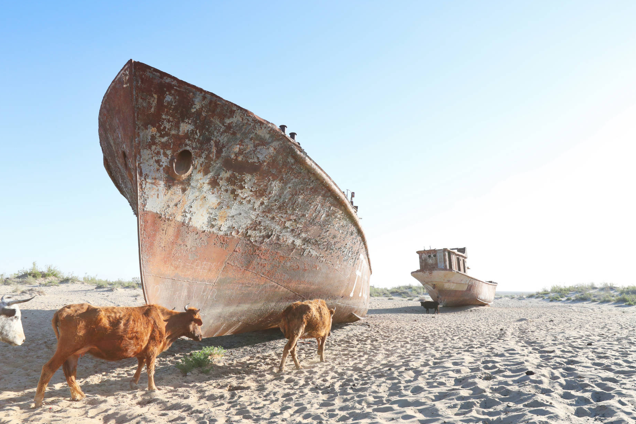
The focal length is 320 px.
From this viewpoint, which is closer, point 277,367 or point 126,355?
point 126,355

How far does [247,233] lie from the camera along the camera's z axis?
4715mm

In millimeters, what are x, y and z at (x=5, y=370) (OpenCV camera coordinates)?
(-4153, 2103, 4099)

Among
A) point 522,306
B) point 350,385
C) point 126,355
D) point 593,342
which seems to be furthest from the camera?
point 522,306

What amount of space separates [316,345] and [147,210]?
431cm

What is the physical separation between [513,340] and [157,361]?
21.9 feet

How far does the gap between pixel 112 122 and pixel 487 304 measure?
18.9m

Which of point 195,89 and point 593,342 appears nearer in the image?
point 195,89

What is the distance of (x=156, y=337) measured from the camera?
3.63 metres

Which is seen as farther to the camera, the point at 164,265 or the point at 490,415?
the point at 164,265

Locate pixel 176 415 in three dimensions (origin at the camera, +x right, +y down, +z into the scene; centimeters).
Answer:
(-137, 197, 300)

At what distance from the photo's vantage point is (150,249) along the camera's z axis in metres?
3.93

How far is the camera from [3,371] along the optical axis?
4.06 m

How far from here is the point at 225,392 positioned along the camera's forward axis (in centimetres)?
375

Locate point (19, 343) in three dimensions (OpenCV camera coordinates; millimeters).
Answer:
(-2907, 1278, 3010)

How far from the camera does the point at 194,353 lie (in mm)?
4667

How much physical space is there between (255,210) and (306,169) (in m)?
1.07

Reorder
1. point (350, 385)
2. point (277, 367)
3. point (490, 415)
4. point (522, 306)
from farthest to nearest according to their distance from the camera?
point (522, 306) > point (277, 367) > point (350, 385) > point (490, 415)

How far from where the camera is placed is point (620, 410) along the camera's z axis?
2701 mm

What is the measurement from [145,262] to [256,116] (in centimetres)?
239

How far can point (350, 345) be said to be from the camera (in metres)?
6.44

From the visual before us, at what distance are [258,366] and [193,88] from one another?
13.5 feet

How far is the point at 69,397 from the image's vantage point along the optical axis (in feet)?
11.1
